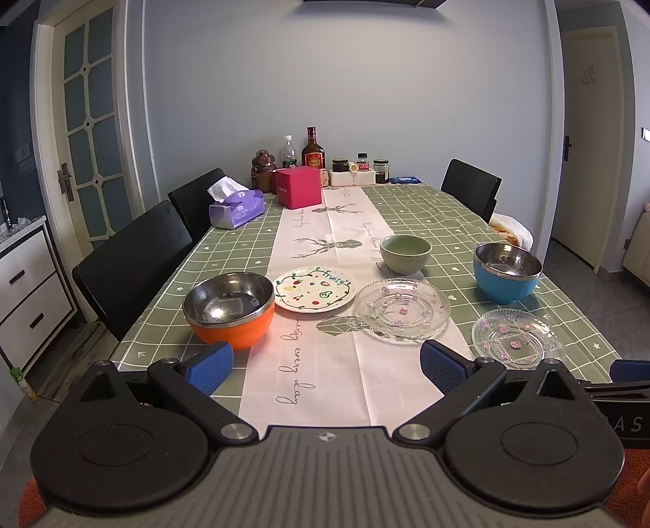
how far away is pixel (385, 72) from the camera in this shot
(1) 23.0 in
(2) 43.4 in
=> 2
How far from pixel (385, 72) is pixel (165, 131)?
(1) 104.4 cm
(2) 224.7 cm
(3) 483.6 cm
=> 1
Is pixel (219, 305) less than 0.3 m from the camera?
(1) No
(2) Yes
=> 1
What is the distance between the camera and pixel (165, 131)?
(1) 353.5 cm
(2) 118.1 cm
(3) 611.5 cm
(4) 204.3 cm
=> 2
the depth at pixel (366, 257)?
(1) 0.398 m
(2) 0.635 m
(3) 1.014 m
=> 2
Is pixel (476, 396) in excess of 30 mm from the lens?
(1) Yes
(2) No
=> 1
